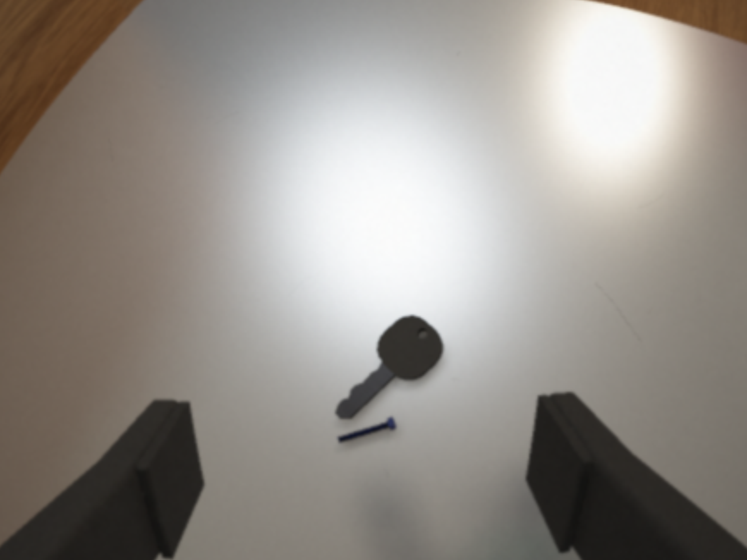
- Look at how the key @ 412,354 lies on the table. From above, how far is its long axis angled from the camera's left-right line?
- Approximately 42°.
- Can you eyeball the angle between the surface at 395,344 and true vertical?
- Approximately 90°.
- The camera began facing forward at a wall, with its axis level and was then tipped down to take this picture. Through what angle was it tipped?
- Approximately 60°.
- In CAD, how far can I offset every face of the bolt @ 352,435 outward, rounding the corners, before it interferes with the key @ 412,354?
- Approximately 0.5 centimeters.
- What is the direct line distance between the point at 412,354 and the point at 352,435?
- Approximately 3.9 centimeters.
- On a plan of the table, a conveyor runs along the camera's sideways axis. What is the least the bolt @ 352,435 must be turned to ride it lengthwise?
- Approximately 15°.
